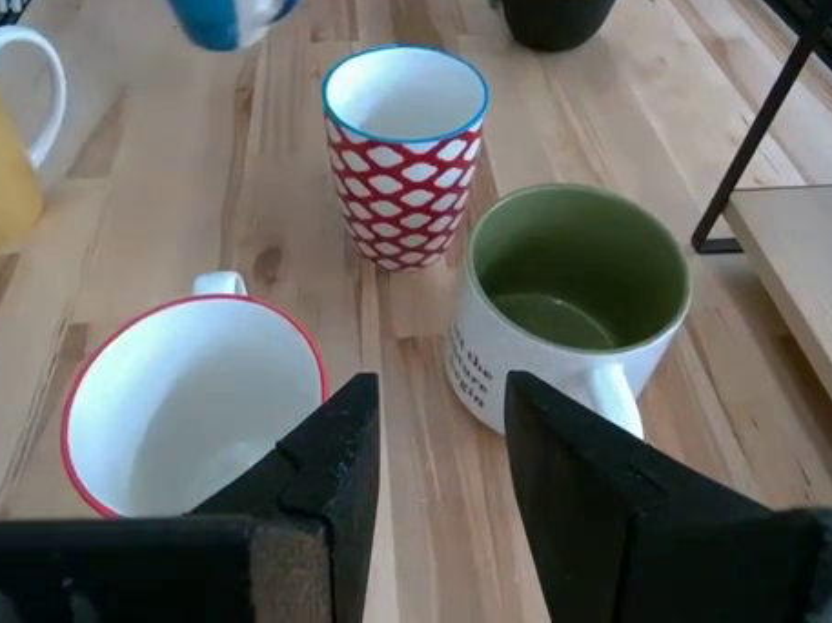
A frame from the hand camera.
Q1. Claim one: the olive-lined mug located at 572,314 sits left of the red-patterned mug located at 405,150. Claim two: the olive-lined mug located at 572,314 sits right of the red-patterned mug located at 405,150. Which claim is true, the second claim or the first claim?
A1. the second claim

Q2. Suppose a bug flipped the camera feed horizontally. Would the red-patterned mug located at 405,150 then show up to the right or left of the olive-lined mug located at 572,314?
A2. right

